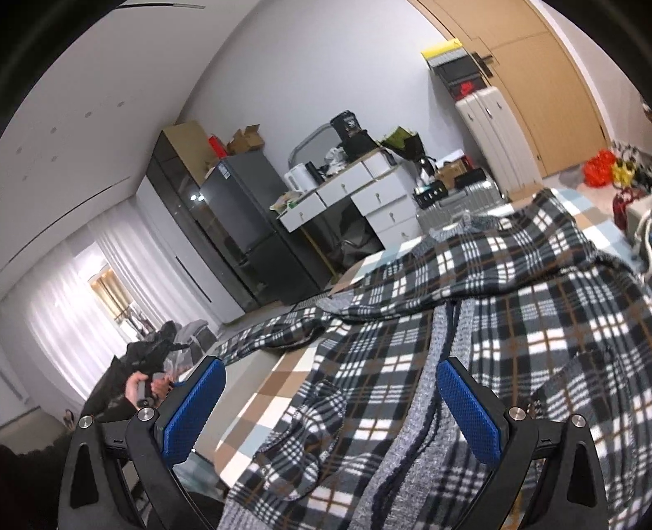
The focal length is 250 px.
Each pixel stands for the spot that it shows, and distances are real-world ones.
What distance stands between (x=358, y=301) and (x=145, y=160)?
288.0cm

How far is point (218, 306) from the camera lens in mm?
2732

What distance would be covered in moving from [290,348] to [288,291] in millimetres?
1640

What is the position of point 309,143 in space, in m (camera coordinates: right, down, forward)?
(-0.131, -0.932, 1.809)

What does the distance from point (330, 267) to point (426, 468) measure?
5.993 ft

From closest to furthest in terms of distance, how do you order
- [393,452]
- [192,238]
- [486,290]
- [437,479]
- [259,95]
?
[437,479]
[393,452]
[486,290]
[259,95]
[192,238]

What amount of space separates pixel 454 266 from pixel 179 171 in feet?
7.879

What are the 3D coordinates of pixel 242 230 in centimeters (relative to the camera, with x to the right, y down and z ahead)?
(-66.1, -28.0, 195.5)

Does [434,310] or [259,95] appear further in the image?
[259,95]

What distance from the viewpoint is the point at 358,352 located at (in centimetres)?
33.0

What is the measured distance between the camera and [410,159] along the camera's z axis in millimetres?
1407

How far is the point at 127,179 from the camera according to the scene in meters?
2.074

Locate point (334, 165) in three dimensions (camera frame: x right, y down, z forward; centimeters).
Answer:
(5.2, -61.0, 148.9)

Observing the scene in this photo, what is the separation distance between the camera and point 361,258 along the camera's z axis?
1.759 metres

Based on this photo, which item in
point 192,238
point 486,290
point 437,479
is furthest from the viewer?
point 192,238

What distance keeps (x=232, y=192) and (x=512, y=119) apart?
186.8 centimetres

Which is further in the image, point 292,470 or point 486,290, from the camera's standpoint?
point 486,290

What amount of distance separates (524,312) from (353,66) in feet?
6.139

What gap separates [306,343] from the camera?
46.7 centimetres

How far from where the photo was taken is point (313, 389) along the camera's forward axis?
11.88 inches

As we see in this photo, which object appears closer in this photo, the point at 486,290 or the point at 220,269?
the point at 486,290

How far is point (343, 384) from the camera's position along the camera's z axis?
0.946 feet

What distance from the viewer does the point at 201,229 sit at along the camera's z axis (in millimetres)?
2253
